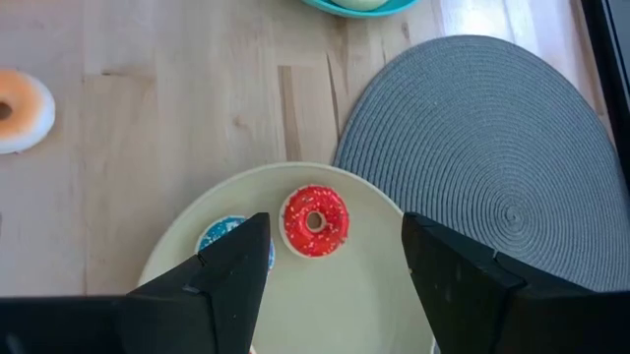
Is the pale-yellow plate near (325,305) beyond where the jaws end up after a 20 centimetres advance along their pointing direction?

no

Tell me the sideways distance I'd have to cover to line up with the tiny red donut near (315,220). Answer in centimeters.

The TCP must translate sideways to align with the tiny red donut near (315,220), by 0.9 centimetres left.

to point at the pale-yellow plate near (325,305) how must the gripper move in left right and up down
Answer in centimeters.

The lateral and vertical move bringing the gripper in line with the pale-yellow plate near (325,305) is 0.1 centimetres left and 11.5 centimetres down.

